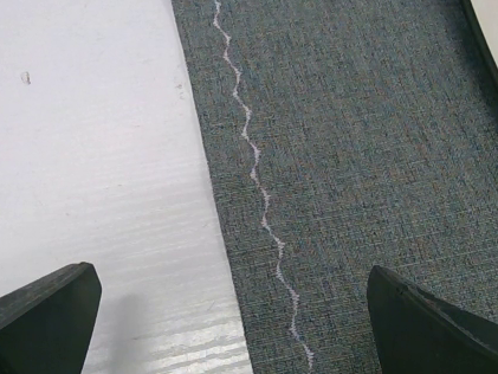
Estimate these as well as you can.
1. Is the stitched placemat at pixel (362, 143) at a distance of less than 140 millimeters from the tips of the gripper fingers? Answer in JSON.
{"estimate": true}
